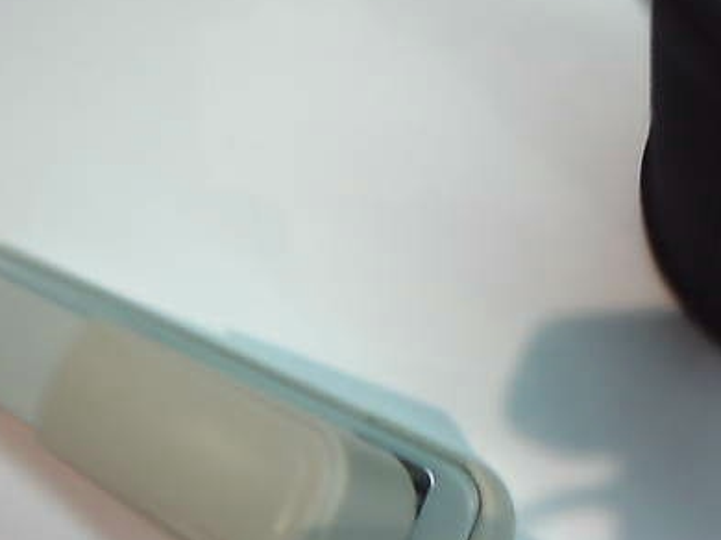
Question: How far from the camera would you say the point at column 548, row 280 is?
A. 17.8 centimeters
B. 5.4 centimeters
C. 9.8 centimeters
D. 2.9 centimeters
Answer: A. 17.8 centimeters

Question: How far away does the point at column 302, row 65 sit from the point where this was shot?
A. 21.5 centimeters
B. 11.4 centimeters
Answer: A. 21.5 centimeters

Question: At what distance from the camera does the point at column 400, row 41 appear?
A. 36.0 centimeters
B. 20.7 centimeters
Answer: B. 20.7 centimeters

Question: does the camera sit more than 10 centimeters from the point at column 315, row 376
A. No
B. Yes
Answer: B. Yes

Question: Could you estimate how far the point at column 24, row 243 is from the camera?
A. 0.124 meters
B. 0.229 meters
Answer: B. 0.229 meters

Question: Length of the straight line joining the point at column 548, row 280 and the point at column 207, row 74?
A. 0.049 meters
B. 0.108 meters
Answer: B. 0.108 meters

